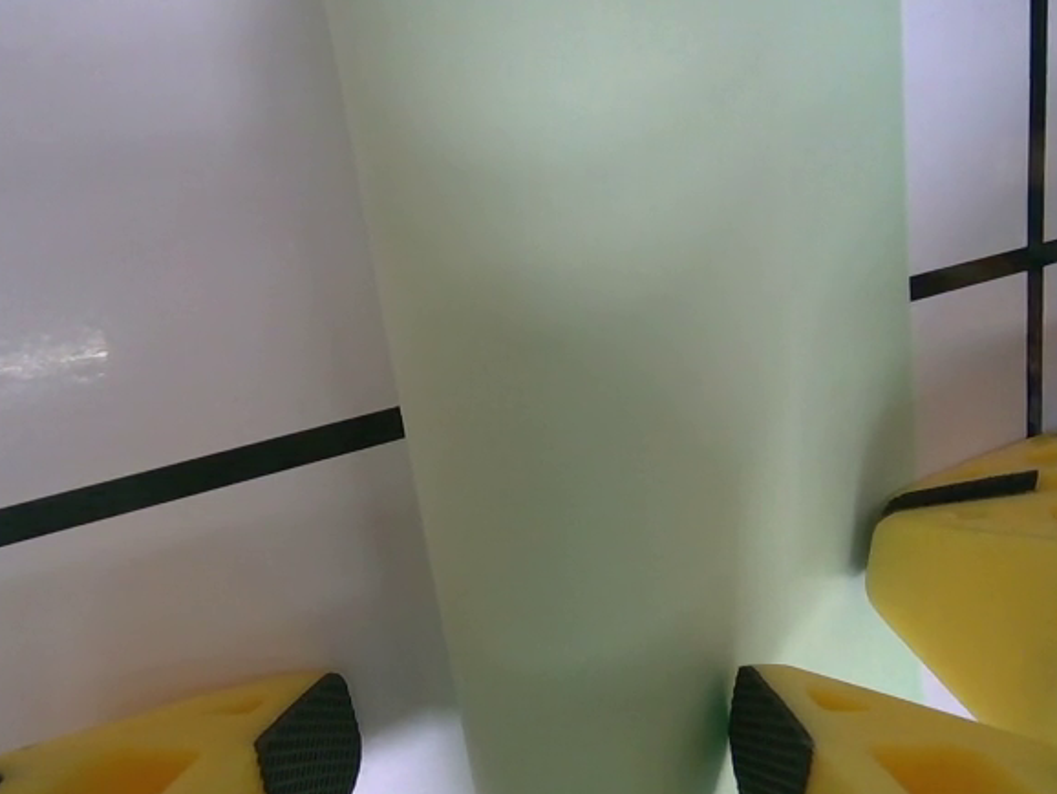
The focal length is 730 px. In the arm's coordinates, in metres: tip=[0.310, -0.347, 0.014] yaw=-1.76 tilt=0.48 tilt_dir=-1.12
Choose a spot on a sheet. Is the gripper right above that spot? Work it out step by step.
Sheet: at (640, 355)
Where the gripper would land: (533, 694)
Offset right in the picture ≈ 0.014 m
Offset up in the picture ≈ 0.043 m
Picture right, in the arm's axes = (cos(yaw), sin(yaw)) = (cos(-1.76), sin(-1.76)) = (-0.188, -0.982)
Picture up, in the arm's axes = (-sin(yaw), cos(yaw)) = (0.982, -0.188)
Move = offset right × picture right + offset up × picture up = 0.014 × (-0.188, -0.982) + 0.043 × (0.982, -0.188) = (0.040, -0.022) m
Target = tip + move = (0.310, -0.347) + (0.040, -0.022) = (0.350, -0.369) m
Distance to move = √(0.040² + (-0.022)²) = 0.046 m
Lined up (within 0.02 m)? 0.046 ≥ 0.02, so no
